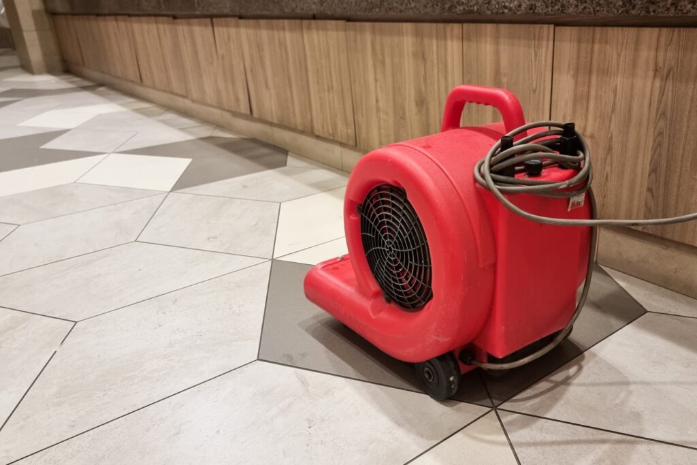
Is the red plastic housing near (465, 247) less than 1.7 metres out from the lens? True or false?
True.

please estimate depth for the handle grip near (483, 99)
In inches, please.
About 52.1 inches.

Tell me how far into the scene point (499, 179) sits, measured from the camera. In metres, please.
About 1.199 metres.

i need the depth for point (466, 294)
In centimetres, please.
About 123.2 centimetres.

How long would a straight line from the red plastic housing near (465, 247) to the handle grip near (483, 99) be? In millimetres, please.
About 258 millimetres.

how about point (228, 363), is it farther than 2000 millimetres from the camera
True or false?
False.

